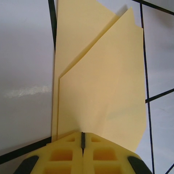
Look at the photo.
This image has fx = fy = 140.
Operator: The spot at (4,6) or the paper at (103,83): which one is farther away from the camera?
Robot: That's the paper at (103,83).
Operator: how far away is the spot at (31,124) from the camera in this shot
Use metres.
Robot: Estimated at 0.076 metres.
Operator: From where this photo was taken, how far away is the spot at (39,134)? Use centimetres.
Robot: Approximately 7.9 centimetres.
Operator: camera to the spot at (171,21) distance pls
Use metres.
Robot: Depth: 0.191 metres.
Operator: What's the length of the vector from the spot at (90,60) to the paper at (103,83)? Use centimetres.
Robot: approx 2.1 centimetres
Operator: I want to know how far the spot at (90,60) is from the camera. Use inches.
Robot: 4.0 inches.
